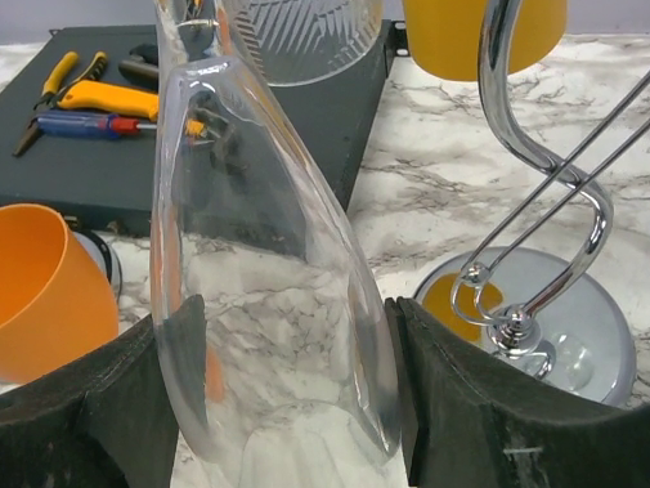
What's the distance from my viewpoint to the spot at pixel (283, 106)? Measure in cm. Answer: Close to 47.6 cm.
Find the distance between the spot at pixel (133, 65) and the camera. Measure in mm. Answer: 527 mm or so.
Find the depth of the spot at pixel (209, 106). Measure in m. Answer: It's roughly 0.089 m from the lens.
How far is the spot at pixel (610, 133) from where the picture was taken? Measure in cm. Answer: Maybe 44.8 cm.
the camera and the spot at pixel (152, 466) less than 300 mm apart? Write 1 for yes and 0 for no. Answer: 1
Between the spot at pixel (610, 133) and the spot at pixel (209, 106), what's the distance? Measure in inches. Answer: Looks like 18.0 in.
